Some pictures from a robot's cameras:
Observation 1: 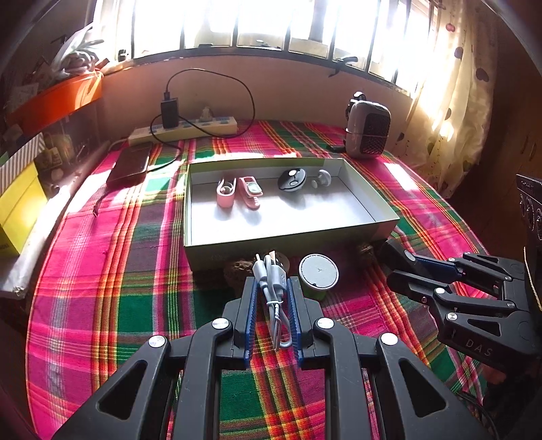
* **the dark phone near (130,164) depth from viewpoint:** 290 mm
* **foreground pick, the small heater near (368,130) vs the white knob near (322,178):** the white knob
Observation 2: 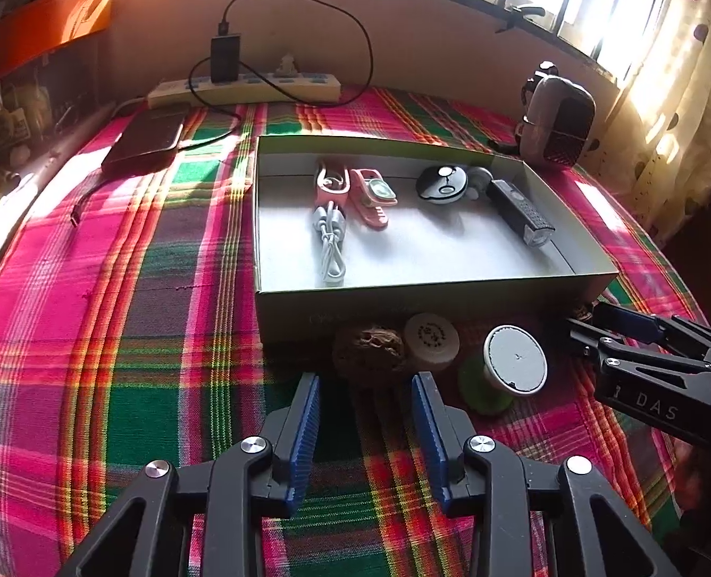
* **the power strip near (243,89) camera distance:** 337 mm
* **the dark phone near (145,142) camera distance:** 235 mm
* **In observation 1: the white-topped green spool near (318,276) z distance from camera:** 160 mm
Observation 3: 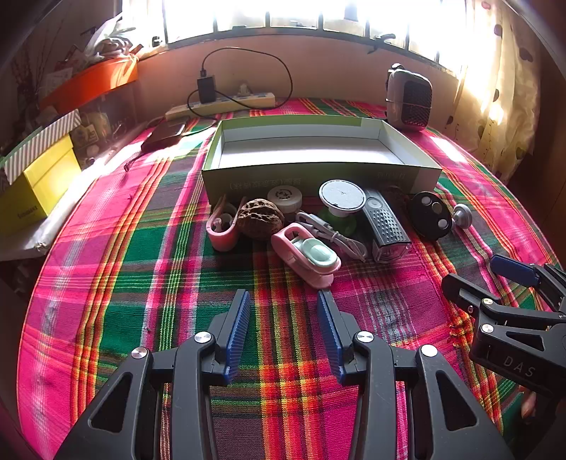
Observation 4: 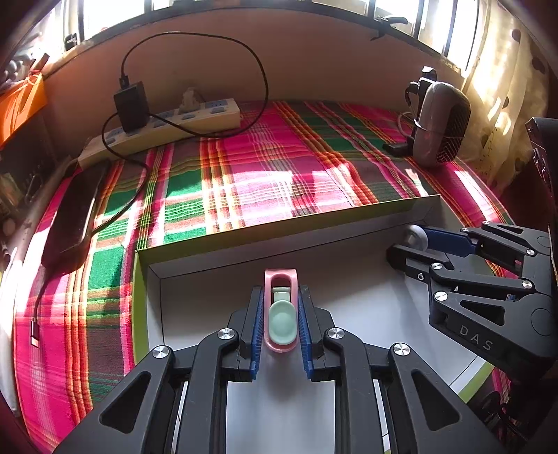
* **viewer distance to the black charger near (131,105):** 197 mm
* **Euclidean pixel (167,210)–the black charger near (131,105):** 187 mm
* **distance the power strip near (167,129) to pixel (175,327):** 241 mm
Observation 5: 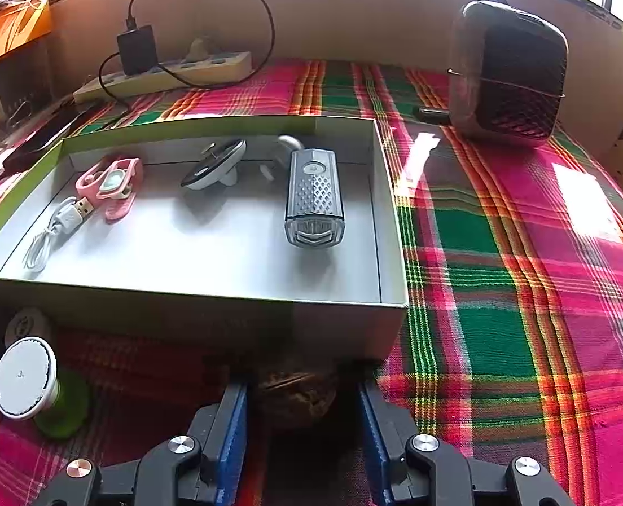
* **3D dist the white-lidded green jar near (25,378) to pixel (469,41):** 346 mm
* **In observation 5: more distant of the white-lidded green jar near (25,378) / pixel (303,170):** pixel (303,170)
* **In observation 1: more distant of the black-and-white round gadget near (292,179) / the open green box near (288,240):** the black-and-white round gadget
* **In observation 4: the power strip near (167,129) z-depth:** 228 mm
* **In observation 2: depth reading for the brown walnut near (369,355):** 123 mm
